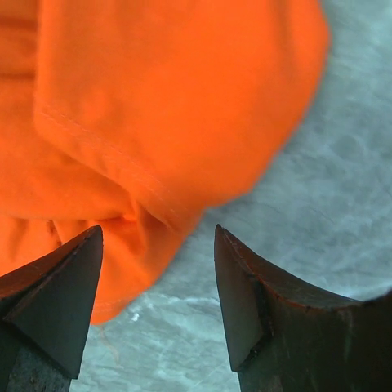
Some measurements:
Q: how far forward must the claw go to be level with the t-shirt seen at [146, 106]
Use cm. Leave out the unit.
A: 4.7
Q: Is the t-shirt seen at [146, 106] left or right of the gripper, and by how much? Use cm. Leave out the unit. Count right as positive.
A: -0.6
